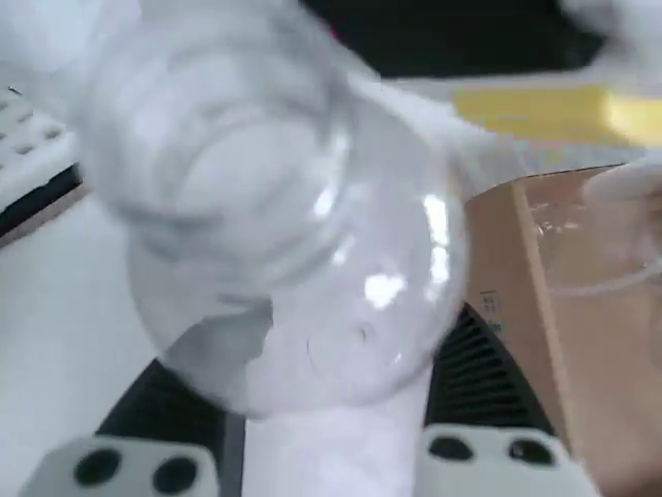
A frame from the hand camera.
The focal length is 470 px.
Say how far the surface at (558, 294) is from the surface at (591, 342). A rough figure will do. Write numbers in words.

Three centimetres.

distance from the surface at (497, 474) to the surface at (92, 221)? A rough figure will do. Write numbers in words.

Sixteen centimetres.

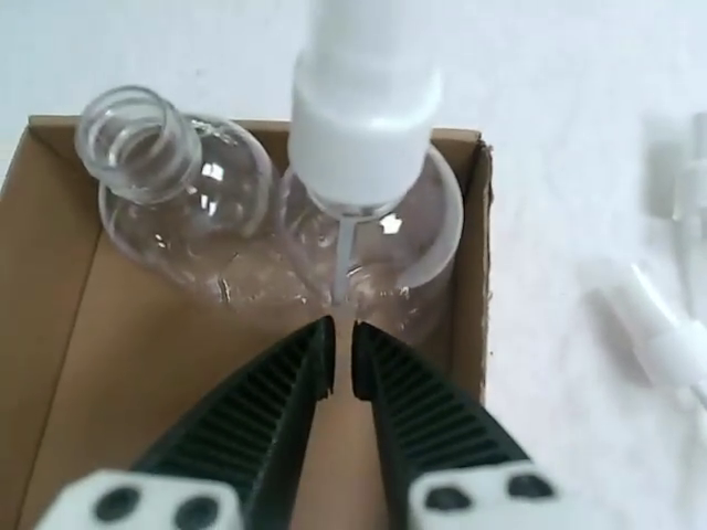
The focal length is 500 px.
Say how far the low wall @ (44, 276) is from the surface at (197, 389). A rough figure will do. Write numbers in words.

Seven centimetres.

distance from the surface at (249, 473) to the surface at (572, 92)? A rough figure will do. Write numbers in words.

Twenty centimetres.

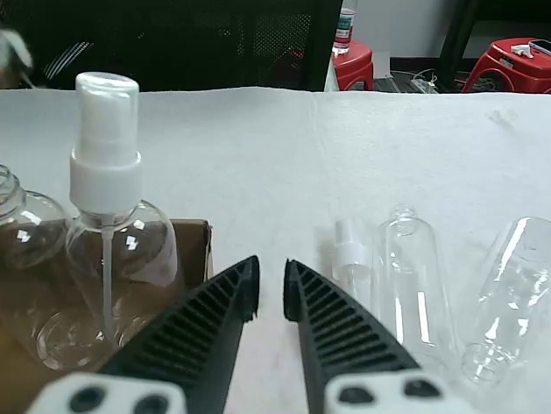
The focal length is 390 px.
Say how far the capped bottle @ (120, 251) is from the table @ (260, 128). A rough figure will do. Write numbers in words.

Twenty-five centimetres.

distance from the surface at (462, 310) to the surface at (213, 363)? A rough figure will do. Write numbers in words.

Twenty centimetres.

